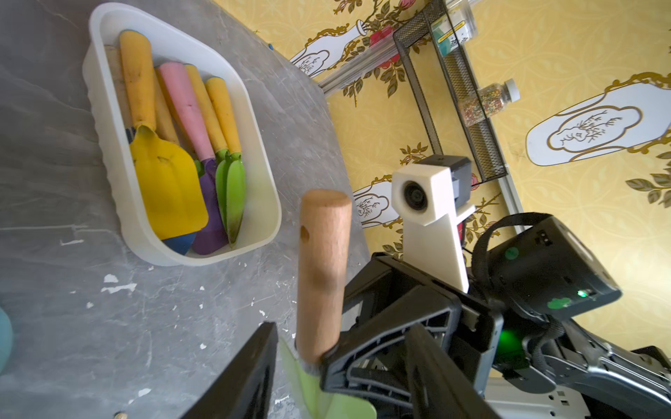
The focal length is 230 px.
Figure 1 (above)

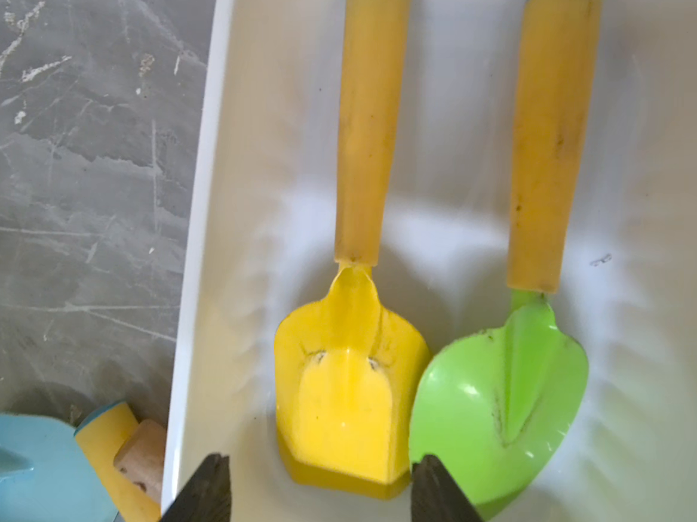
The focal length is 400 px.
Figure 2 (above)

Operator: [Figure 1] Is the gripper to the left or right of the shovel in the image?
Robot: Right
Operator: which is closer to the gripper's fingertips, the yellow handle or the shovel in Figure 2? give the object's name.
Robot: The shovel
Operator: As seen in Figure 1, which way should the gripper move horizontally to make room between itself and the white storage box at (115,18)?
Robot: Right
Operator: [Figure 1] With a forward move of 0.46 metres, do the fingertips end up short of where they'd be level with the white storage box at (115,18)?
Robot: No
